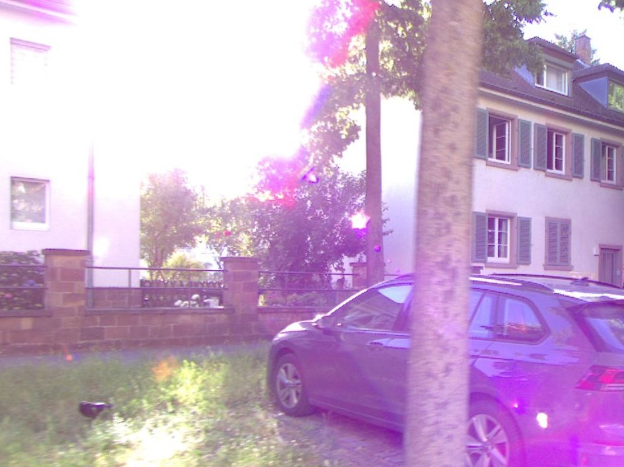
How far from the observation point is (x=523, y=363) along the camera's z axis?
4133mm

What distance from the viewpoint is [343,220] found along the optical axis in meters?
16.4

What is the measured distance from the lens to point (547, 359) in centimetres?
401

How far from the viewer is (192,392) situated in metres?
6.69

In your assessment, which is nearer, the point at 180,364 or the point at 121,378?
the point at 121,378

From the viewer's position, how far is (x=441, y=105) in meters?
2.66

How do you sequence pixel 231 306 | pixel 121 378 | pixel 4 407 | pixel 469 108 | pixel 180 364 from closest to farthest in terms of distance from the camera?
pixel 469 108 < pixel 4 407 < pixel 121 378 < pixel 180 364 < pixel 231 306

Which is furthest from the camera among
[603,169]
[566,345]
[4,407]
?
[603,169]

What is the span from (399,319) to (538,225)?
15.2m

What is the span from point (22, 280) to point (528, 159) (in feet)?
43.8

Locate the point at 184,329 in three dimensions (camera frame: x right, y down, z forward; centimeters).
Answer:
(-219, 165, 1194)

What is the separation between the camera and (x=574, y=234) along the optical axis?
20.1 meters

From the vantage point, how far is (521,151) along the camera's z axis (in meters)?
18.8

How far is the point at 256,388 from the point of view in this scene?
712 centimetres

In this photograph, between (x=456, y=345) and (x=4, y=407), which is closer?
(x=456, y=345)

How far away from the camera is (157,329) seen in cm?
1172

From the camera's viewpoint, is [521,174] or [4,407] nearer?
[4,407]

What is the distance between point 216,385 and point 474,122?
4873 millimetres

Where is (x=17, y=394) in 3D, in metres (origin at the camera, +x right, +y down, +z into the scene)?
(-2.67, 1.44, 6.45)

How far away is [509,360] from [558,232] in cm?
1666

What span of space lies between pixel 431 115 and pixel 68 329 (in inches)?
375

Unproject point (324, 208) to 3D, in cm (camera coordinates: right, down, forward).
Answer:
(40, -64, 1805)

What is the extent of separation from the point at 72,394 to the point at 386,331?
3161 millimetres
